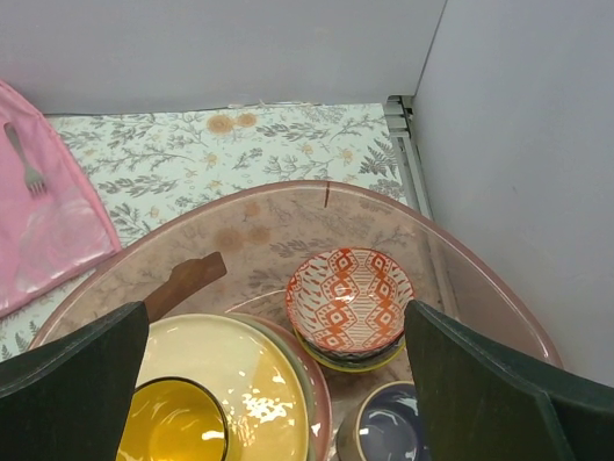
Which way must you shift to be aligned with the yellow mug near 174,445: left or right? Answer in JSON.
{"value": "left"}
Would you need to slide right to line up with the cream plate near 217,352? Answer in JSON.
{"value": false}
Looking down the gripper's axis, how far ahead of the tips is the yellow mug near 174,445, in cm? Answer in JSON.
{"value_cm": 3.8}
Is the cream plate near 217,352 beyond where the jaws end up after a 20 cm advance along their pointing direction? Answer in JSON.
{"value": false}
